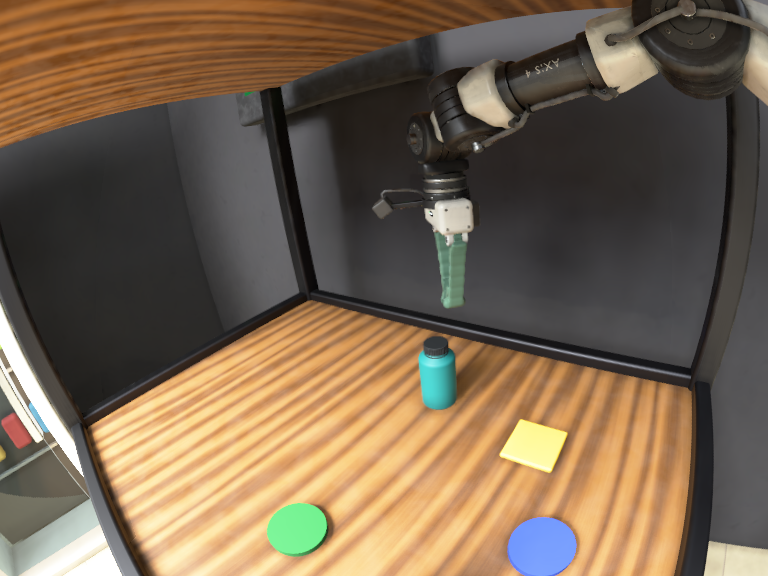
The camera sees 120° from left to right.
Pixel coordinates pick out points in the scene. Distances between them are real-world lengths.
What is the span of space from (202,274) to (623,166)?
2507mm

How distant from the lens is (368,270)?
134.0cm

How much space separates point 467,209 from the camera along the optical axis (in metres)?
0.470

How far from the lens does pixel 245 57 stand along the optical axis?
1.904 ft

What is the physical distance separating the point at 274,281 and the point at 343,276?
53.3 centimetres

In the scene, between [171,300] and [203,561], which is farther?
[171,300]

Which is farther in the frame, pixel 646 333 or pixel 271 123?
pixel 271 123

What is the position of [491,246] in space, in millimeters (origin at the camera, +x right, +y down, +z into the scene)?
(300, -116, 992)

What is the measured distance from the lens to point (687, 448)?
418mm

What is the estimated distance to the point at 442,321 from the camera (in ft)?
2.942

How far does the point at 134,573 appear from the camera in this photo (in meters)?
0.320

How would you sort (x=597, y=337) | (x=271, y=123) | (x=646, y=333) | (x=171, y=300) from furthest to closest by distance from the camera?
(x=171, y=300)
(x=271, y=123)
(x=597, y=337)
(x=646, y=333)

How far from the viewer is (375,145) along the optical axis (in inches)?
43.22

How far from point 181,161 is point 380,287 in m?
1.694

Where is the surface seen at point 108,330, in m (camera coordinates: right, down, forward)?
(-1.757, 0.271, 1.874)

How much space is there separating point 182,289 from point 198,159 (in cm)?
91.4

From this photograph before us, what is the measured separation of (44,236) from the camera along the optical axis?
1470 millimetres

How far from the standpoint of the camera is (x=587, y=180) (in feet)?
2.468

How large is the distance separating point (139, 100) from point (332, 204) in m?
0.794

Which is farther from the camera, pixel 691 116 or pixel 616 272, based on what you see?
pixel 616 272

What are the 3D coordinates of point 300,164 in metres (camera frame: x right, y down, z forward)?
(-0.324, -0.479, 1.346)

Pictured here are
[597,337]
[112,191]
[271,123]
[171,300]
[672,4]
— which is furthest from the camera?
[171,300]

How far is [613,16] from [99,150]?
247.7 cm
